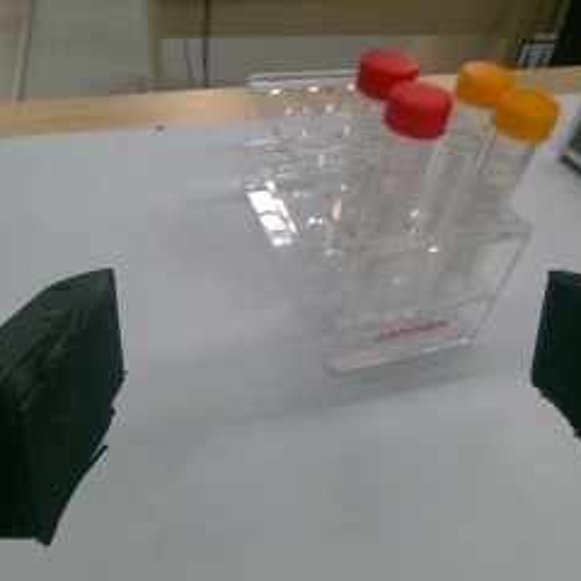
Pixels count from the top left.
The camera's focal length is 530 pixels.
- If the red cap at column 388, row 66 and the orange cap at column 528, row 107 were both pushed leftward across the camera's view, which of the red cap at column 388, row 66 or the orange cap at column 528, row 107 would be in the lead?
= the red cap
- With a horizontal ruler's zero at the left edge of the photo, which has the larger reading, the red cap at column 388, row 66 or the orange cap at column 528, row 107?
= the orange cap
